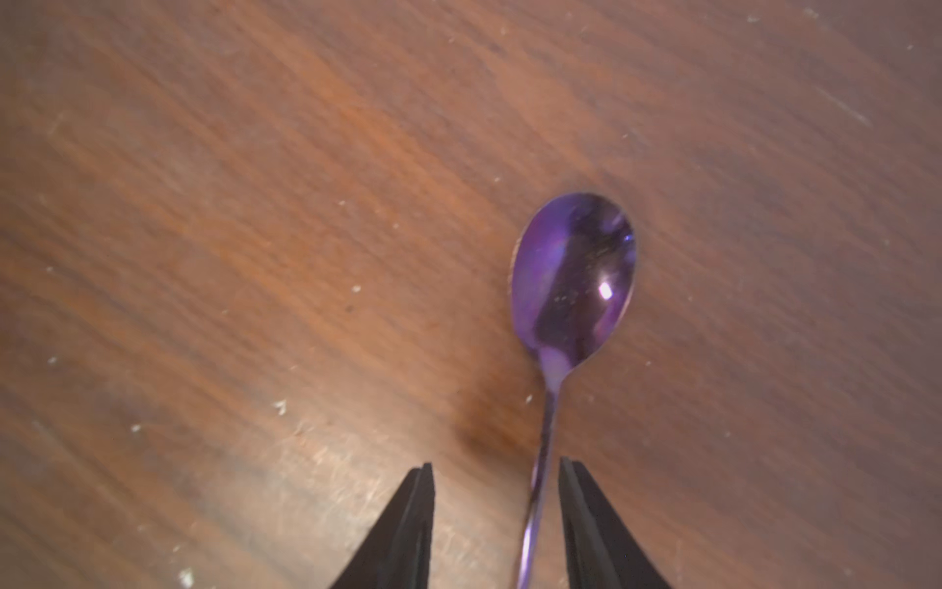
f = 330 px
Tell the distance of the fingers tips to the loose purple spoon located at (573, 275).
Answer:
Roughly 0.065m.
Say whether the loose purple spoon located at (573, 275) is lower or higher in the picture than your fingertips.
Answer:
Higher.
